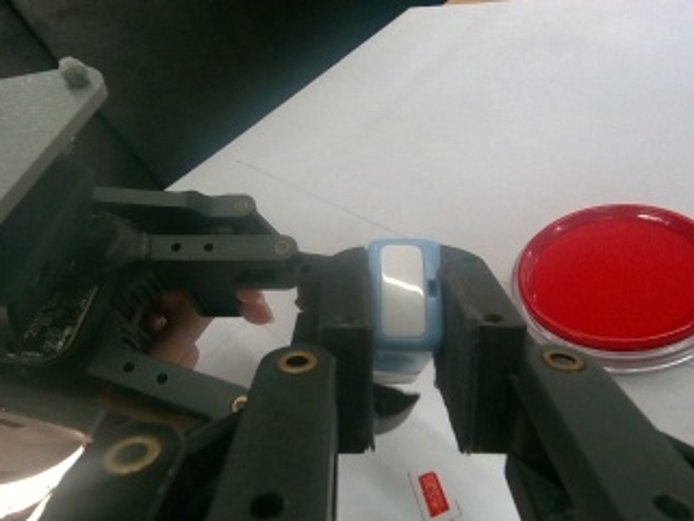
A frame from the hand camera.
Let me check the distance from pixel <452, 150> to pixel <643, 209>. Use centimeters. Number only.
14.2
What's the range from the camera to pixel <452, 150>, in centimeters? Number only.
31.8
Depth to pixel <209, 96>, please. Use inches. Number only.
45.2
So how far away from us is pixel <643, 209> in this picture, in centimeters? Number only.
19.9
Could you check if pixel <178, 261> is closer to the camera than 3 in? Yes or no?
No
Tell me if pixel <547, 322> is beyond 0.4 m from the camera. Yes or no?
No
